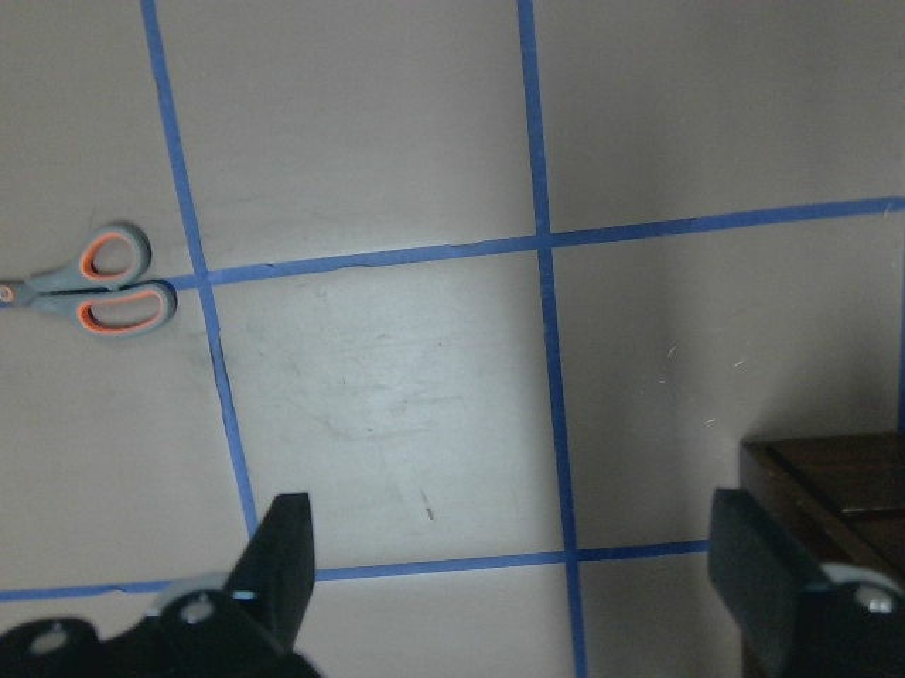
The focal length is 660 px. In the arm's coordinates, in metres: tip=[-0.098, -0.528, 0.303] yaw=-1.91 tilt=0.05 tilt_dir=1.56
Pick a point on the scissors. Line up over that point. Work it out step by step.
Scissors: pixel (77, 288)
Spot straight below the gripper: (512, 296)
Offset right in the image: about -0.306 m
Offset up in the image: about 0.008 m
Image right, in the arm's axes = (cos(yaw), sin(yaw)) = (cos(-1.91), sin(-1.91)) = (-0.333, -0.943)
Image up, in the arm's axes = (-sin(yaw), cos(yaw)) = (0.943, -0.333)
Move = offset right * image right + offset up * image up = -0.306 * (-0.333, -0.943) + 0.008 * (0.943, -0.333) = (0.109, 0.286) m
New position = tip + move = (-0.098, -0.528) + (0.109, 0.286) = (0.011, -0.242) m
Length of the move = sqrt(0.109^2 + 0.286^2) = 0.306 m
Lined up before moving (within 0.02 m)? 0.306 >= 0.02, so no
